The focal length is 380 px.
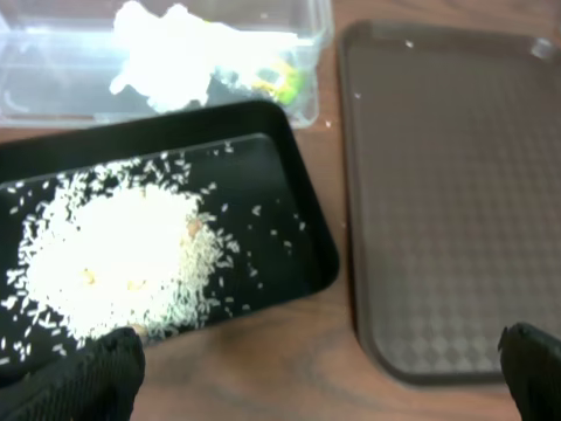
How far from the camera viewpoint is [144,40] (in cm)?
30.2

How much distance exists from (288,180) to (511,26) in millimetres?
396

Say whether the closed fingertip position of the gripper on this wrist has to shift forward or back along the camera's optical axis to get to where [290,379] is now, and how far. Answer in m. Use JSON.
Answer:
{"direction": "forward", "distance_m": 0.192}

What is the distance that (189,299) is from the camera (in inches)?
12.10

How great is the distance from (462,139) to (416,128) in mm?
51

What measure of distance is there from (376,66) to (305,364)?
1.090ft

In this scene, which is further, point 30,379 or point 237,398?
point 237,398

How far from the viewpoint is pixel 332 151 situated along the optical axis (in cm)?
37.9

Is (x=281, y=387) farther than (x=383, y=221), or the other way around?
(x=383, y=221)

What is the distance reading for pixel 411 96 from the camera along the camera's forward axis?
1.357ft

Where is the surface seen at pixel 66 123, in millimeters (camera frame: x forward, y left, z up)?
(375, 199, 81)

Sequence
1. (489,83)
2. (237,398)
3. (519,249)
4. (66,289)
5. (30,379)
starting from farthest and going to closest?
(489,83) → (519,249) → (66,289) → (237,398) → (30,379)

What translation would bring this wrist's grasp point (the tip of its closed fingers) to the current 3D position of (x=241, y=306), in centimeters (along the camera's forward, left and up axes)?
(21.2, 3.9, -4.3)

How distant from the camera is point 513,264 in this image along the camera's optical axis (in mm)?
328

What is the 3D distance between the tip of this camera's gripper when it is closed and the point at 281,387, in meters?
0.213

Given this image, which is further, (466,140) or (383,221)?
(466,140)

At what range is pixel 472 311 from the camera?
1.012 ft

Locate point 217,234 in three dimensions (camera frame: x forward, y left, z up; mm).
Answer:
(333, 53, -20)

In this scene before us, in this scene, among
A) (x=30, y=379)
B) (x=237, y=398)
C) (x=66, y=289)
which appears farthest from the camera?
(x=66, y=289)

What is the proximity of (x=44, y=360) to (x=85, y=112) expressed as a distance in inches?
8.60

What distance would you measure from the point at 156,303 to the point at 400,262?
204mm

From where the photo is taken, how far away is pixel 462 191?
36.1cm

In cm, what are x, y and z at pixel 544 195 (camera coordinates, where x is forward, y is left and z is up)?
(36.2, -27.0, 1.5)

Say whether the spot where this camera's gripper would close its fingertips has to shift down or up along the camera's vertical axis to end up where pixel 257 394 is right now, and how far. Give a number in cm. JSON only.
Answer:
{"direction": "down", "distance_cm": 10.2}

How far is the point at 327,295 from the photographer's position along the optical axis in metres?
0.316

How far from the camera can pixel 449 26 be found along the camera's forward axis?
0.452m

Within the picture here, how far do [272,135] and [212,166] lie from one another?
6.6cm
